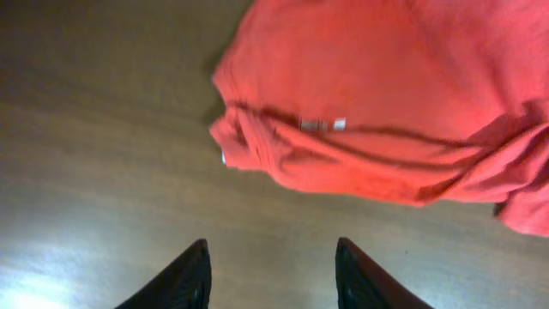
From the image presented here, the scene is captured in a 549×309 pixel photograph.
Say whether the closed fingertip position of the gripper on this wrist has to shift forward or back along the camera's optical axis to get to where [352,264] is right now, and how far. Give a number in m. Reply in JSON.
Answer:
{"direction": "back", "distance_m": 0.020}

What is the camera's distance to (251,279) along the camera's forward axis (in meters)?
0.383

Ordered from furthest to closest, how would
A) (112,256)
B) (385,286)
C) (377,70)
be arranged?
(377,70)
(112,256)
(385,286)

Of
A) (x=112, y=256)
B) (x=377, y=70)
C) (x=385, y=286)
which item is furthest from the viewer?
(x=377, y=70)

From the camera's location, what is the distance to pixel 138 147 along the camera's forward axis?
37.9 centimetres

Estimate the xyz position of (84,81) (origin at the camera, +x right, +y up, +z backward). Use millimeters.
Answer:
(-261, 100, -378)

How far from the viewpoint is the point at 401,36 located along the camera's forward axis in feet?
1.357

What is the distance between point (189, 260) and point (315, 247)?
34.1 centimetres

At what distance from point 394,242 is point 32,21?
59.1 cm

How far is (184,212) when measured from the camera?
0.380 metres

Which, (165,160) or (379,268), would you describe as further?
(165,160)

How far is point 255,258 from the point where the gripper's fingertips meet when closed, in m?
0.310

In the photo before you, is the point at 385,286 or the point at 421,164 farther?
the point at 421,164

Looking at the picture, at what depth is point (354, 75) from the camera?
1.331 ft

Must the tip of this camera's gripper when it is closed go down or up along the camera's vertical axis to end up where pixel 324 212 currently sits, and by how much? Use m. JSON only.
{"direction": "down", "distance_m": 0.047}

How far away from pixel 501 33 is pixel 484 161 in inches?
8.11

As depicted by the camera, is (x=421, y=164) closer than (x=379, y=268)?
No

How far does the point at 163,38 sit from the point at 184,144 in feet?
0.501

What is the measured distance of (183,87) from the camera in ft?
1.271

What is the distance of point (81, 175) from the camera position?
372 mm

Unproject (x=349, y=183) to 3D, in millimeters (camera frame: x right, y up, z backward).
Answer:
(101, -38, -379)

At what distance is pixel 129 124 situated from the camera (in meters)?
0.380

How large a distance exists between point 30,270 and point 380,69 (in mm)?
553

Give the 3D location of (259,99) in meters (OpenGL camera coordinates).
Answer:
(-0.022, 0.078, -0.394)

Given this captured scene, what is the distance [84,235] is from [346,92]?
0.411 m

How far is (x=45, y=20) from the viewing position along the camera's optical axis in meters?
0.378

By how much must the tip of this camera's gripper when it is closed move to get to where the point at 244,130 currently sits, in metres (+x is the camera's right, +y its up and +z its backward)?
(-0.040, 0.066, -0.272)
